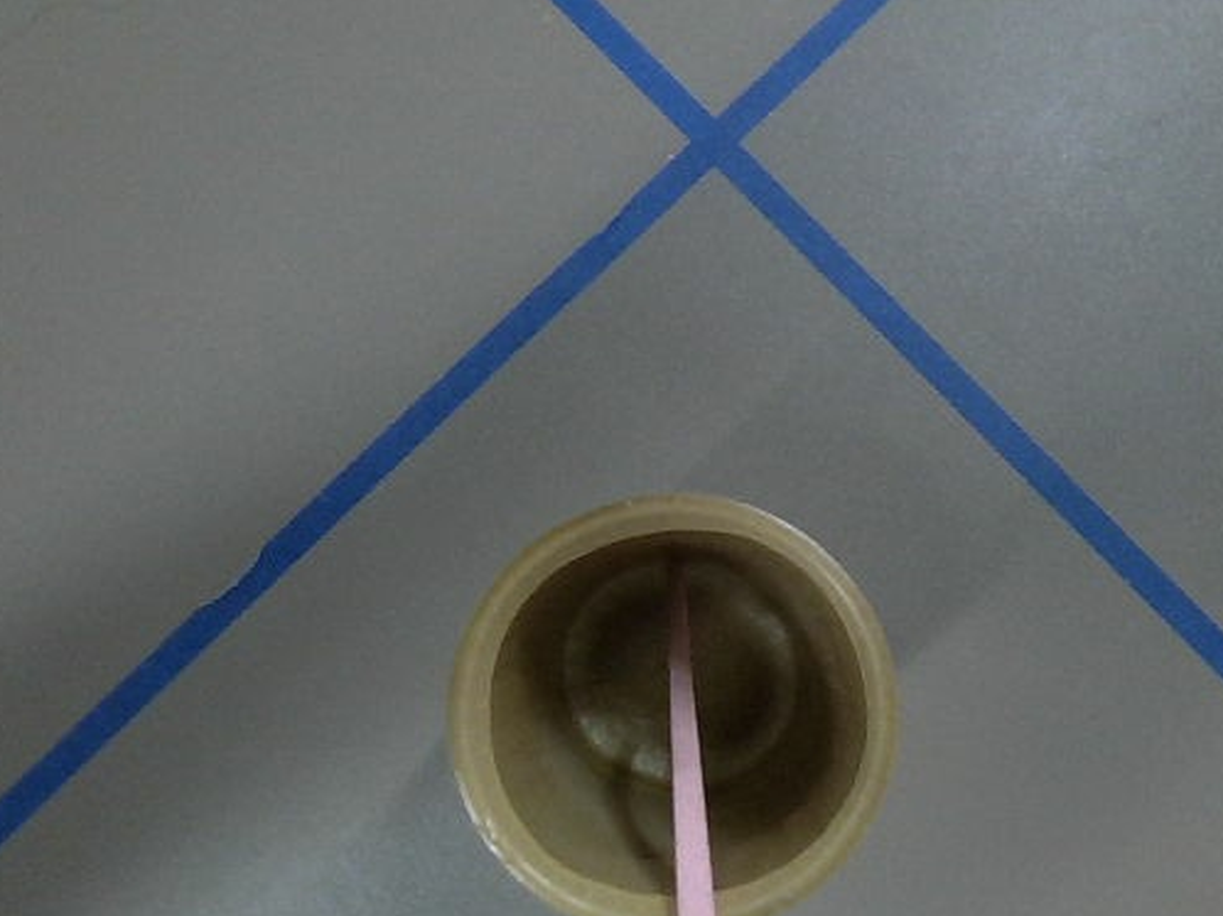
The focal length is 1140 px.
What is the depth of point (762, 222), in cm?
34.3
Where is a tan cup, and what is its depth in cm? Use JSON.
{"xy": [563, 659], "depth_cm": 31.9}
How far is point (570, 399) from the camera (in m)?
0.34
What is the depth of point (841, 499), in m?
0.34
